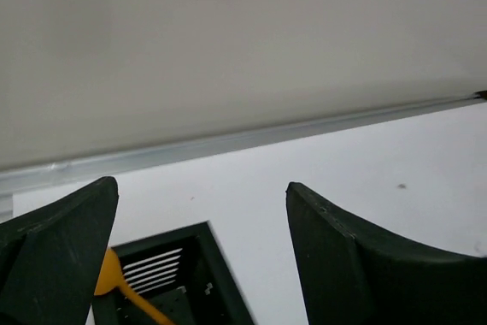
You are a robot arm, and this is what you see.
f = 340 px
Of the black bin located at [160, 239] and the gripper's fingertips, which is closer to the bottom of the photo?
the black bin located at [160, 239]
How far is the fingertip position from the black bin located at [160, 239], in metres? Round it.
~0.14 meters
